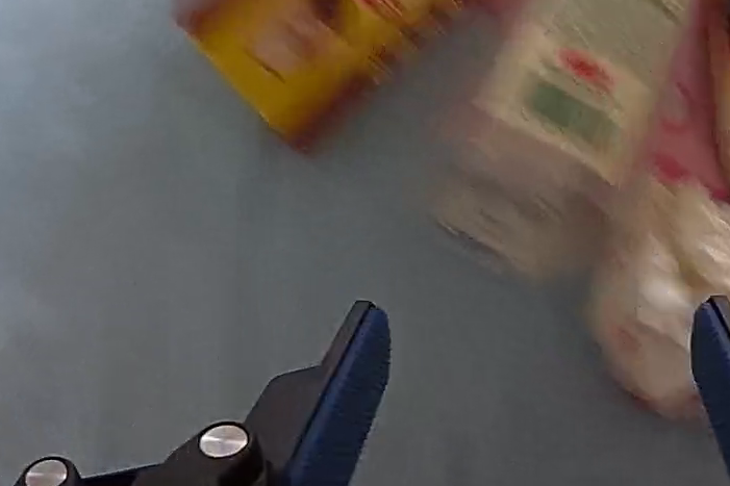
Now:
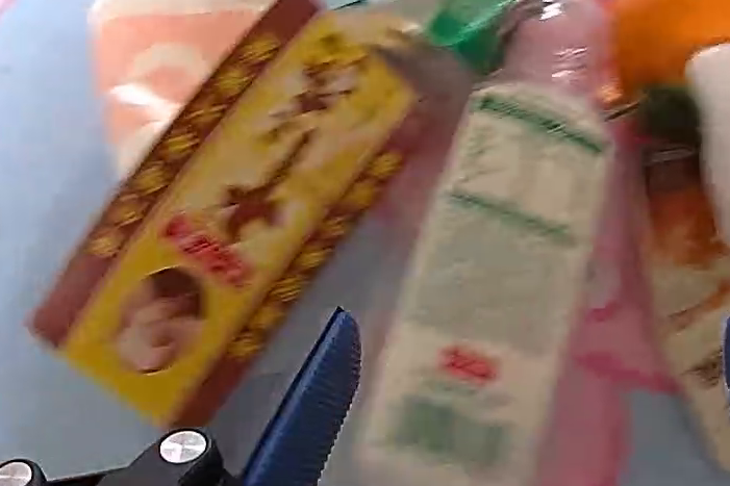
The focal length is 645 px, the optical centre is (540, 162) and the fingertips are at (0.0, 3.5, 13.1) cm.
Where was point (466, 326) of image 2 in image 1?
[589, 43]
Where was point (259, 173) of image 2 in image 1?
out of view
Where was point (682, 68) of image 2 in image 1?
out of view
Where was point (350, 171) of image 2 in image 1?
out of view
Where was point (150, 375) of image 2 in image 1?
[287, 83]
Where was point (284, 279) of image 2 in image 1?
[424, 19]
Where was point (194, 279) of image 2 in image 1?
[344, 0]
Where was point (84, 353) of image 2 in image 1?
[226, 52]
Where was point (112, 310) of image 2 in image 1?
[264, 13]
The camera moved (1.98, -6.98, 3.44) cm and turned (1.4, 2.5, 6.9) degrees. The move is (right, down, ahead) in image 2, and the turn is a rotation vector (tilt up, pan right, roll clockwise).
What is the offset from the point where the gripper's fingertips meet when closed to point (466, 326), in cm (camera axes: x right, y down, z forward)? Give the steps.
Same point in image 1: (589, 43)
Lens distortion: small
Corrected for the turn = (589, 43) rotated by (-1.4, -2.5, -6.9) degrees = (547, 56)
Parallax in y = 56 - 326 = -270 px
Pixels from centre = 56 - 162 = -106 px
Depth = (focal length × move down - pixels from centre × move ahead) / parallax = (645 × (-6.98) - (-106) × 3.44) / (-270) = (-4502.1 - (-364.64)) / (-270) = -4137.46 / (-270) = 15.3 cm
Right of the camera = (x - centre x) × depth / focal length = (466 - 540) × 15.3 / 645 = -1.8 cm
Down from the camera = (y - centre y) × depth / focal length = (326 - 162) × 15.3 / 645 = 3.9 cm
From the fingertips = (right, down, depth) - fingertips = (-1.8, 3.9, 15.3) - (0.0, 3.5, 13.1) = (-1.8, 0.4, 2.2) cm
Would closing now pinch that exact spot? no
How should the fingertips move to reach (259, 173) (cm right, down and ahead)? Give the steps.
Same point in image 1: out of view, so can't triangulate
Estimated depth ≈ 16.3 cm
Right of the camera ≈ -7.6 cm
Down from the camera ≈ 0.3 cm
From the fingertips = (right, down, depth) - fingertips = (-7.6, 0.3, 16.3) - (0.0, 3.5, 13.1) = (-7.6, -3.2, 3.2) cm
Would closing now pinch that exact spot? no
